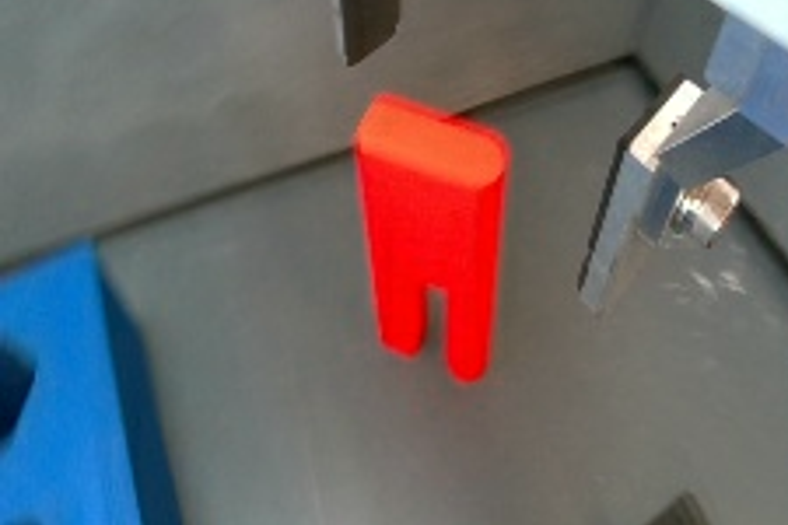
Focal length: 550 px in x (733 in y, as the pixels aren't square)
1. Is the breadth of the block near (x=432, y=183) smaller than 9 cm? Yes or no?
Yes
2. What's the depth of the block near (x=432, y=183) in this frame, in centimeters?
18.8
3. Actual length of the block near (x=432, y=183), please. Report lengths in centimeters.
9.7
